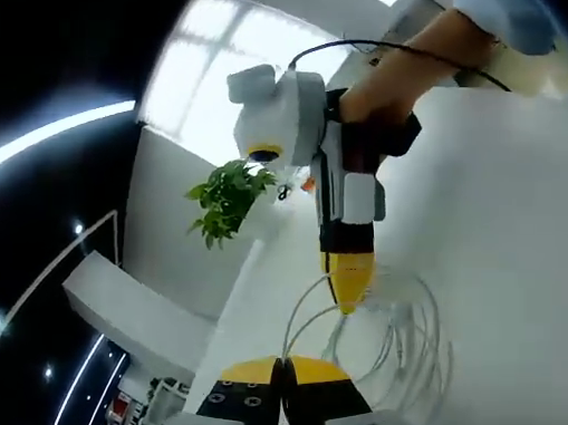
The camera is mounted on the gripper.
(1) Estimate depth: pixel <166, 247>. In centimeters, please. Round it. Write numbers in words.
Solution: two hundred seventy centimetres
(2) From where this photo was taken, how far away is pixel <82, 269> in centimeters? Round it. Write numbers in words.
Solution: one hundred ninety-three centimetres
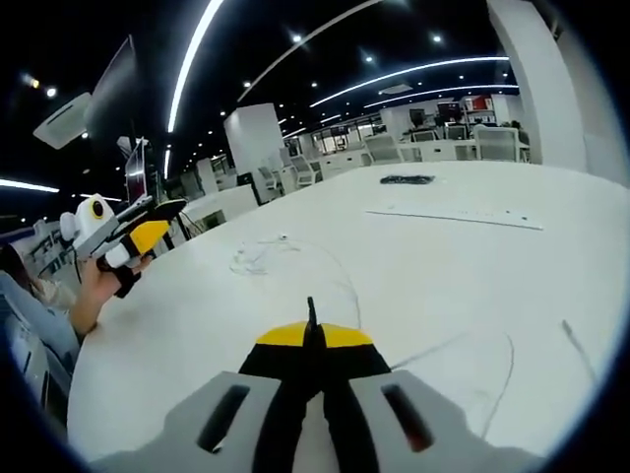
(3) Estimate depth: pixel <298, 141>. In centimeters, please. Round it. Write numbers in words.
Solution: five hundred fifty-one centimetres
(4) From where this photo was taken, how far away is pixel <328, 189> in centimeters? Round it. Write numbers in words.
Solution: sixty-eight centimetres
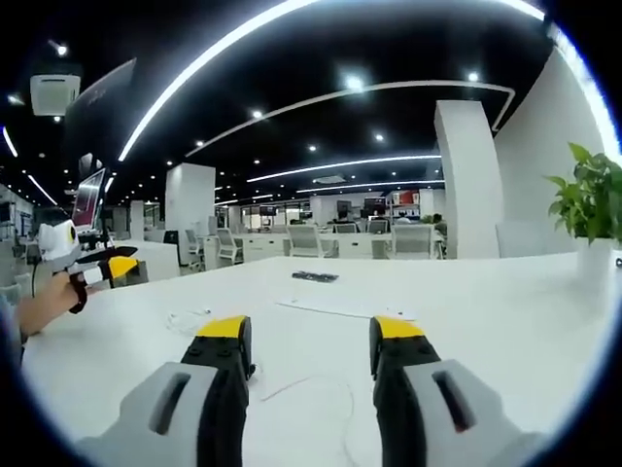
(5) Estimate depth: pixel <260, 273>. In centimeters, please. Round it. Write numbers in words.
Solution: seventy-five centimetres
(6) From where this photo was taken, how far away is pixel <187, 218> in centimeters? Round it. Write numbers in words.
Solution: four hundred twenty-nine centimetres
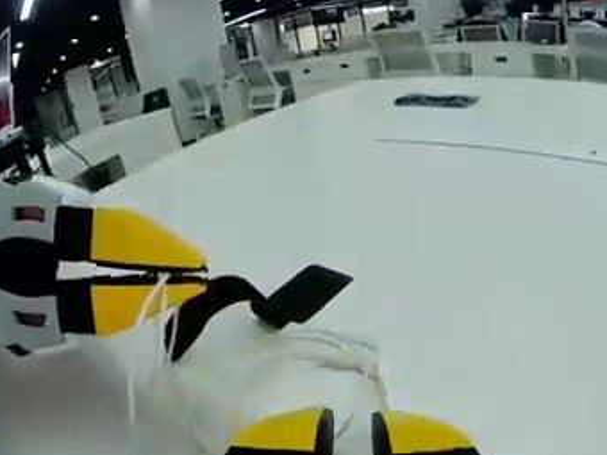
(7) Estimate depth: pixel <295, 239>. In centimeters, please. Round it. Write numbers in words.
Solution: thirty centimetres
(8) From where this photo was taken, how far away is pixel <390, 330> in centimeters? Round it. Write numbers in words.
Solution: eighteen centimetres
